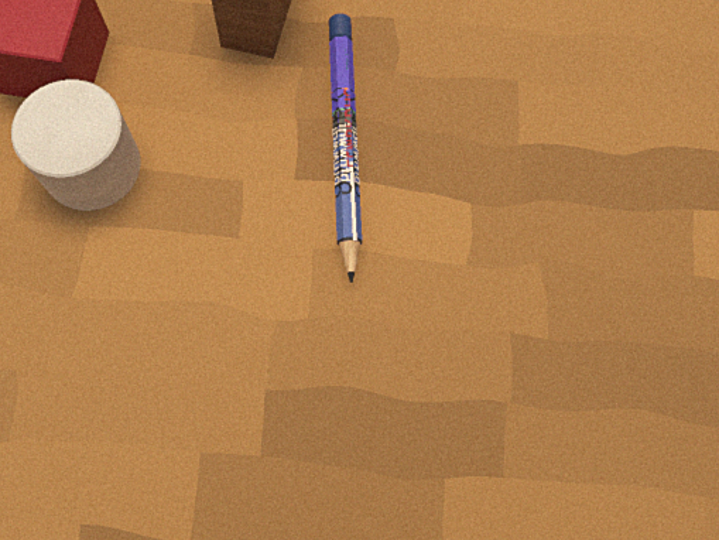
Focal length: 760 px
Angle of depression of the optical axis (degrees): 74°
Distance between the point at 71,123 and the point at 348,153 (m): 0.102 meters
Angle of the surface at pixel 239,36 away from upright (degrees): 0°
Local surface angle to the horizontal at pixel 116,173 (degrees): 90°
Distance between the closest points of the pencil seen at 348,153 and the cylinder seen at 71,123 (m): 0.076 meters
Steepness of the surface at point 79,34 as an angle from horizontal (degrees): 90°
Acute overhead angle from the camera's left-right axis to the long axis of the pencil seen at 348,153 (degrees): 87°
